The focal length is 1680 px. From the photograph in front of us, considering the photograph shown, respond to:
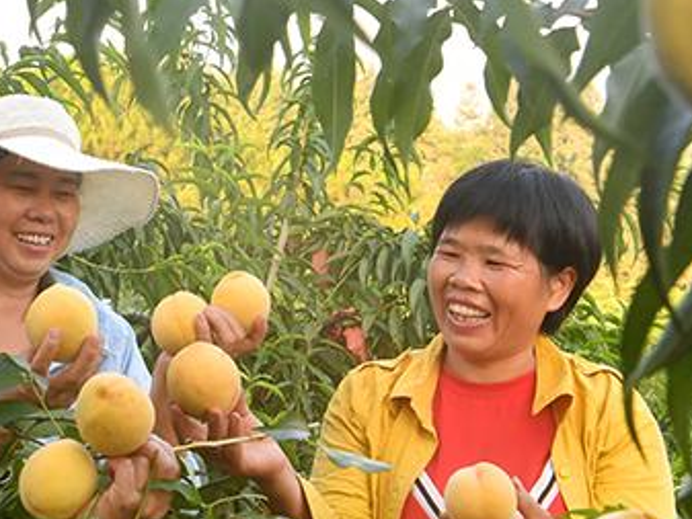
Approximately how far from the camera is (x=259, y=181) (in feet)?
13.8

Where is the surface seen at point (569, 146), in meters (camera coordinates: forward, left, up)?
(6.56, -0.86, 0.44)

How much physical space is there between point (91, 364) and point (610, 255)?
2.92 ft

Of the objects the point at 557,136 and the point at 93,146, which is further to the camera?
the point at 557,136

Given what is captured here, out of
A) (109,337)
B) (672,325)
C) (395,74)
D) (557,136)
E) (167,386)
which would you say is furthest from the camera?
(557,136)

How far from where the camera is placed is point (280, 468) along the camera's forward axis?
1.79 metres

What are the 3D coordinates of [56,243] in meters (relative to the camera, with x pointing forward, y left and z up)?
(2.30, 0.40, 0.02)

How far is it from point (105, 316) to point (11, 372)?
69 cm

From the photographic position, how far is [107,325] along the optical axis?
2.14 m

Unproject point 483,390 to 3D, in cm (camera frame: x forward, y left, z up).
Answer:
(227, -18, -17)

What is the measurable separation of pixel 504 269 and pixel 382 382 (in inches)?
9.0

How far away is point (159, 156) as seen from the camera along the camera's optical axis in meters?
4.17

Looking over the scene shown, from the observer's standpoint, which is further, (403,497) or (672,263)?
(403,497)

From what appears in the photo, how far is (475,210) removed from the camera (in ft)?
7.27

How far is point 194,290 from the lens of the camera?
3.66m

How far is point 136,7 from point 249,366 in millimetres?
3264

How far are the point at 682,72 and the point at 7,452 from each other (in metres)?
1.18

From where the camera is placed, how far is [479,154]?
830 centimetres

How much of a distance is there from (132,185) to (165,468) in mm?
1109

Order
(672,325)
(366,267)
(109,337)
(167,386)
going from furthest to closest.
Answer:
(366,267)
(109,337)
(167,386)
(672,325)

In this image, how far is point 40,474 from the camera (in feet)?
4.57

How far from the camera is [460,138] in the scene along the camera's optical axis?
31.0ft

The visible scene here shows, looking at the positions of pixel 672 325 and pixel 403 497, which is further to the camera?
pixel 403 497
